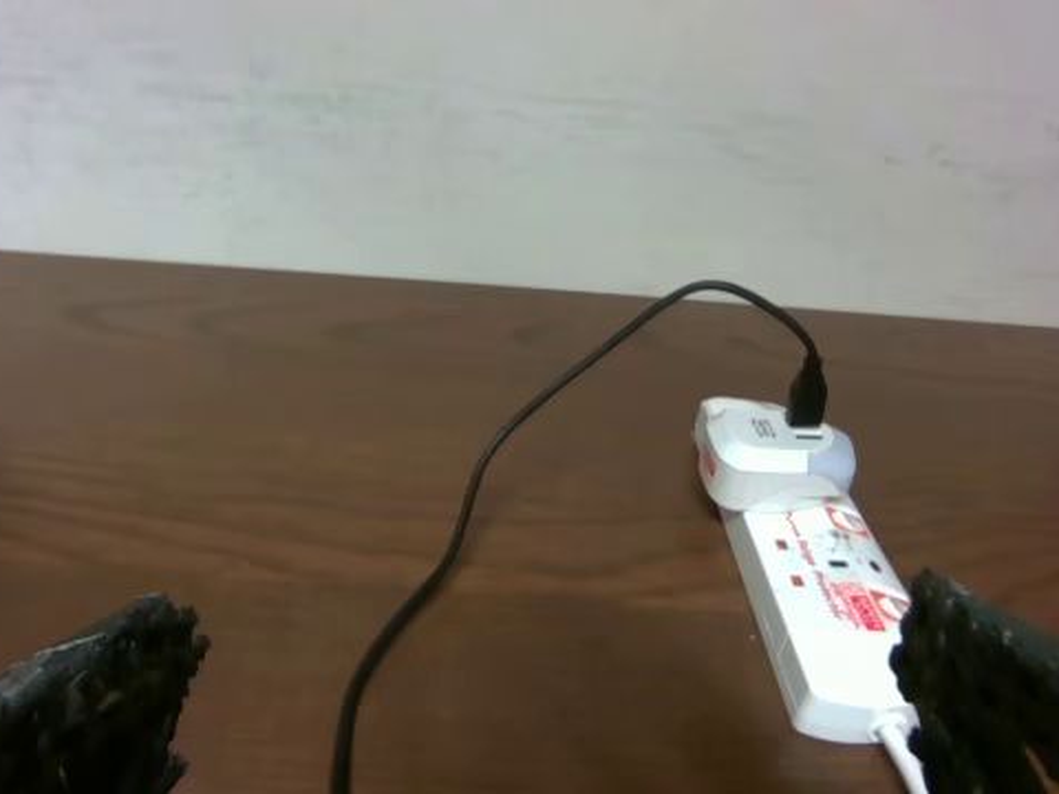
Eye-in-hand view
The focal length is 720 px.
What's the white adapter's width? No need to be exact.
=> 6cm wide.
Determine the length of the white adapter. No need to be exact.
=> Around 16cm, longest side.
